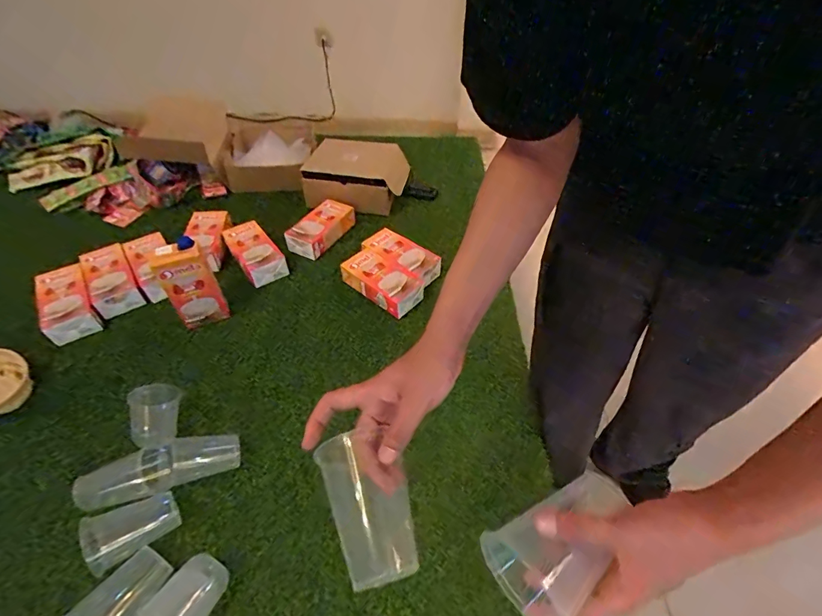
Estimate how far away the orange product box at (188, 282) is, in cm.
90.6
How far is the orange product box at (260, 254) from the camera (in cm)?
109.8
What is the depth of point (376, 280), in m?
0.998
